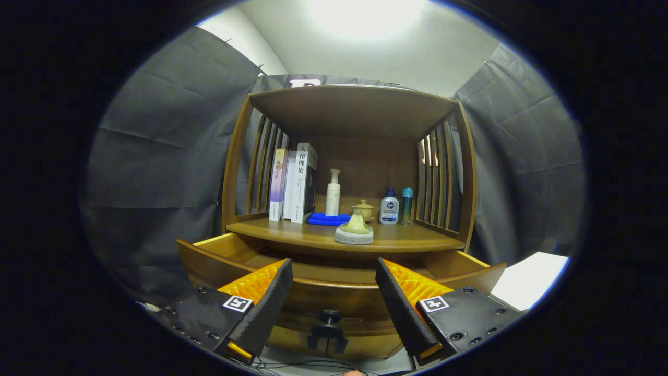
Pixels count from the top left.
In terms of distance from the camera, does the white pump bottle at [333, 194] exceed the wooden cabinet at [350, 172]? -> no
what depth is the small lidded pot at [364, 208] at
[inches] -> Somewhere near 21.8 in.
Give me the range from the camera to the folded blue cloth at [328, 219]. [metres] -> Approximately 0.487 m.
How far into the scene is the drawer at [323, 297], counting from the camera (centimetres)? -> Approximately 14.8 cm.
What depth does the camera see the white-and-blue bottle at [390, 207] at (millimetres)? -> The depth is 552 mm.
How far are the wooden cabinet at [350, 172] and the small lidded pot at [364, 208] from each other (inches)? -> Straight line: 7.4 in.
